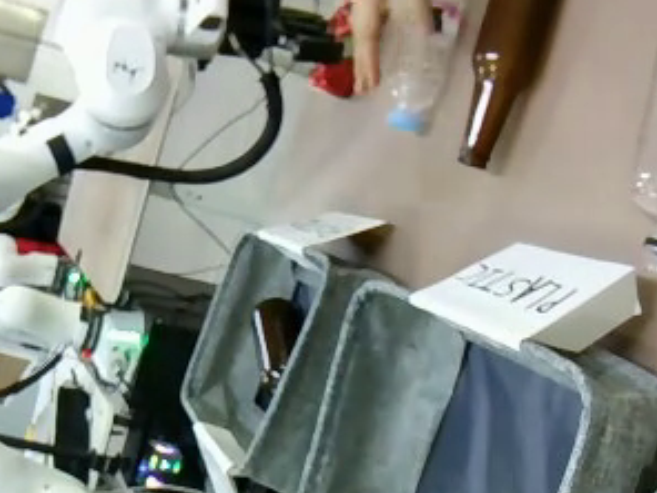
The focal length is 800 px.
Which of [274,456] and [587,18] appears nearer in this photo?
[587,18]

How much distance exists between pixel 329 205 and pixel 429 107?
210mm

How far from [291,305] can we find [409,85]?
292 mm

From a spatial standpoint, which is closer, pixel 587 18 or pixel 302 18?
pixel 587 18

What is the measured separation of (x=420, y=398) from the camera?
0.660 meters

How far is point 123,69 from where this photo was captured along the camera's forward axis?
840 mm

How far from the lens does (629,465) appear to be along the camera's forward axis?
0.411 metres

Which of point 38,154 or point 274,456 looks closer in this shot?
point 274,456

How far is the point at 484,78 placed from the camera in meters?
0.665

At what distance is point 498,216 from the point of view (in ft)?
2.196

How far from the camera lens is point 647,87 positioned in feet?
1.801

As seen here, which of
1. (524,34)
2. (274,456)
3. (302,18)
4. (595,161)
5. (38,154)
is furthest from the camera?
(302,18)

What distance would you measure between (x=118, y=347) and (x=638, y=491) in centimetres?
170.2

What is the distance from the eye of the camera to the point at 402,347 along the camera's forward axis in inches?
25.94

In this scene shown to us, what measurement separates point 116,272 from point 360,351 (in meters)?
1.402

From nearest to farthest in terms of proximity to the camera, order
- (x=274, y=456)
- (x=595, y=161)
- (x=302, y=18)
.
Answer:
1. (x=595, y=161)
2. (x=274, y=456)
3. (x=302, y=18)

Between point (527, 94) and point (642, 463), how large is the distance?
1.155 feet

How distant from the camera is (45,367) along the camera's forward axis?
86.21 inches

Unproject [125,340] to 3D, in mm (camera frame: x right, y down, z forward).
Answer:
(-502, 231, 1955)

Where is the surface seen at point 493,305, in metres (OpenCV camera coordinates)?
(0.105, 0.035, 0.503)

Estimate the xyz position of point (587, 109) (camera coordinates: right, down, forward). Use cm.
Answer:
(20.0, -10.8, 60.2)

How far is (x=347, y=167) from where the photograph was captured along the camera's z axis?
0.937 m

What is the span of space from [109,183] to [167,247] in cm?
30.3
